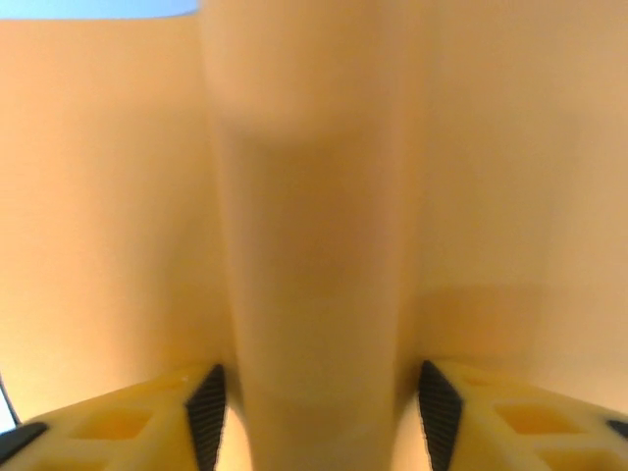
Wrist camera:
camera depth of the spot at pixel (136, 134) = 0.074 metres
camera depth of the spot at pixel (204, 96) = 0.071 metres
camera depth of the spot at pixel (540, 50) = 0.067 metres
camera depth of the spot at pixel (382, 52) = 0.058 metres
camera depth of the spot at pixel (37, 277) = 0.088 metres
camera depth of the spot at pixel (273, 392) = 0.077 metres
